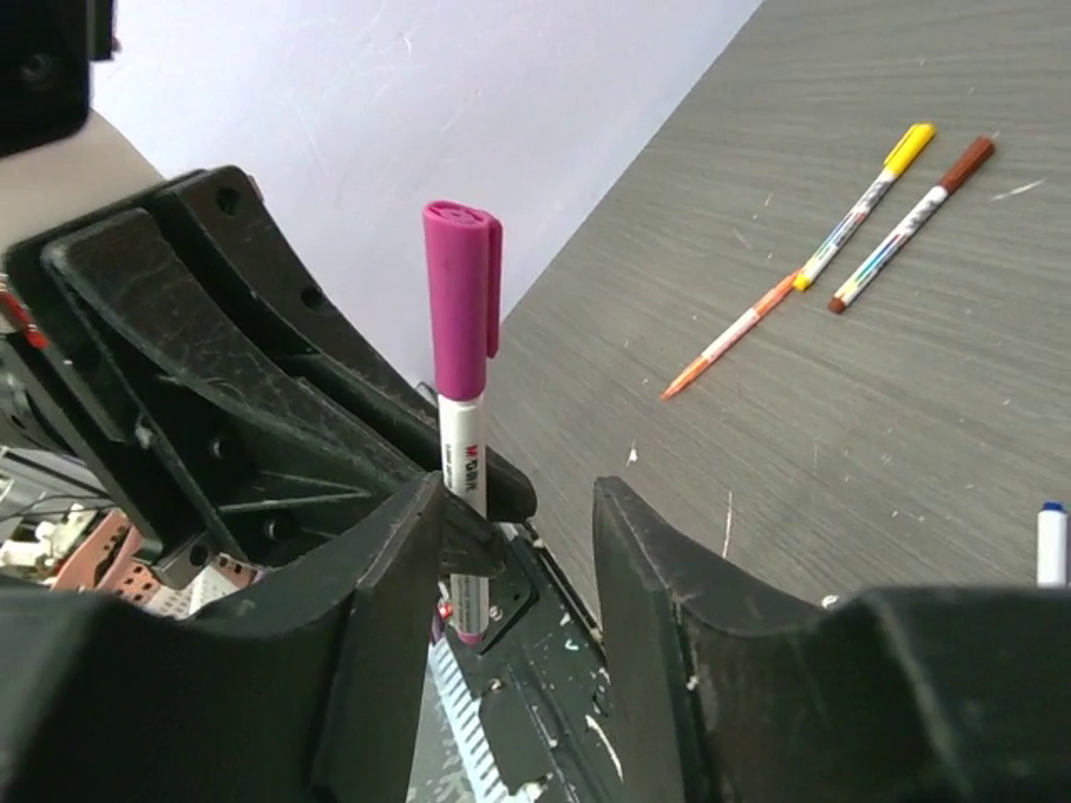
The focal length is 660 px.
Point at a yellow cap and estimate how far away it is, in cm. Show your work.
Pixel: (916, 138)
Opposite edges: (890, 169), (929, 123)
Size in pixels = sqrt((929 - 890)^2 + (169 - 123)^2) = 60 px
Physical size: about 4.0 cm
Depth = focal length * physical size / size in pixels = 660 * 4.0 / 60 = 44.0 cm
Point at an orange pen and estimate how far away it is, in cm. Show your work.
Pixel: (782, 288)
Opposite edges: (662, 398), (796, 276)
Size in pixels = sqrt((796 - 662)^2 + (398 - 276)^2) = 181 px
Physical size: about 13.0 cm
Depth = focal length * physical size / size in pixels = 660 * 13.0 / 181 = 47.4 cm
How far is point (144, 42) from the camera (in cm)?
59.6
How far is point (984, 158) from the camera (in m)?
0.411
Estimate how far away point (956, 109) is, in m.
0.452
